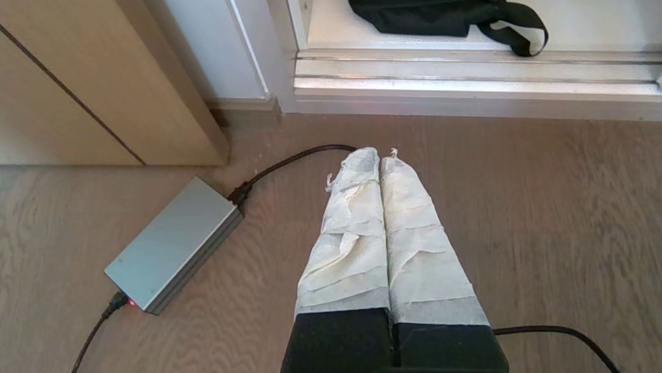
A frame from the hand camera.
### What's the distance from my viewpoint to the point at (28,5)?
46.2 cm from the camera.

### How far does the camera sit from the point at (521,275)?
Its depth is about 70.7 cm.

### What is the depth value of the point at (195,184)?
Its depth is about 76.3 cm.

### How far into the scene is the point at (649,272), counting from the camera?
I'd estimate 69.1 cm.

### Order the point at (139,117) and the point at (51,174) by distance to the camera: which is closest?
Should be the point at (139,117).

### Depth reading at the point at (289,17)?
Roughly 77.8 cm.

